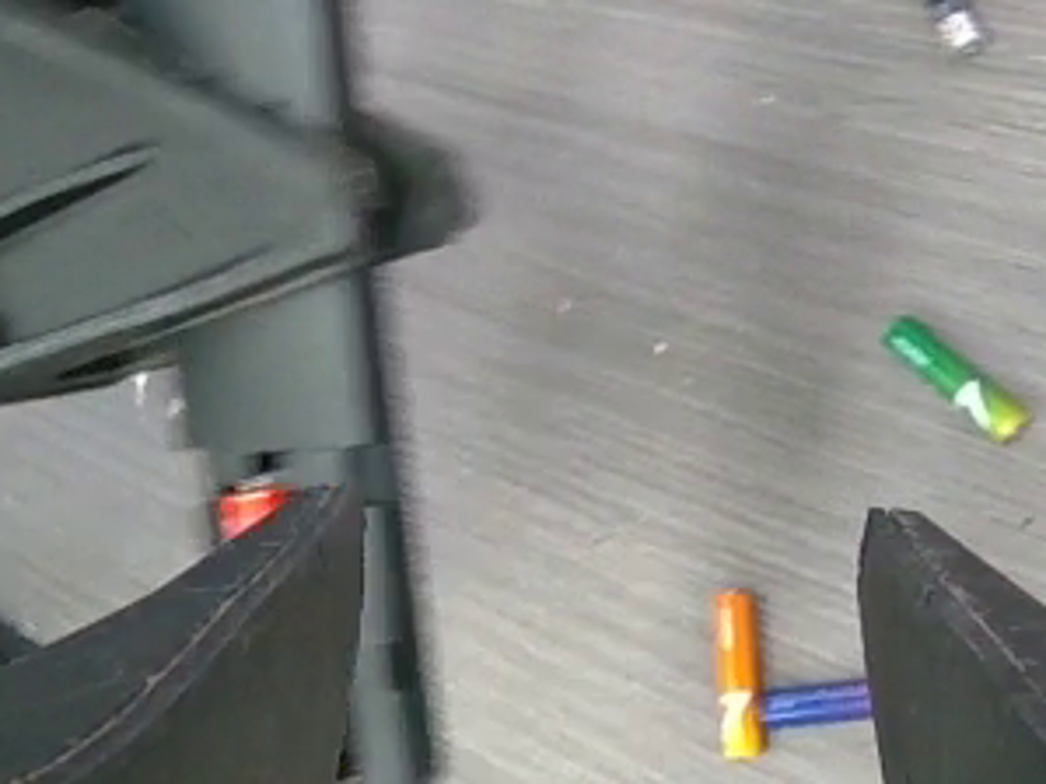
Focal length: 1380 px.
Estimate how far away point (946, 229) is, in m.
0.36
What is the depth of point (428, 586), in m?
0.41
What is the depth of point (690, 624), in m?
0.38
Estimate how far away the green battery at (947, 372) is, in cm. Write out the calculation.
True size ≈ 4.3 cm
Opposite edges: (890, 325), (1020, 432)
Size in the image = √((1020 - 890)² + (432 - 325)²) = 168 px
Depth = focal length · true size / size in the image = 1380 · 4.3 / 168 = 35.3 cm
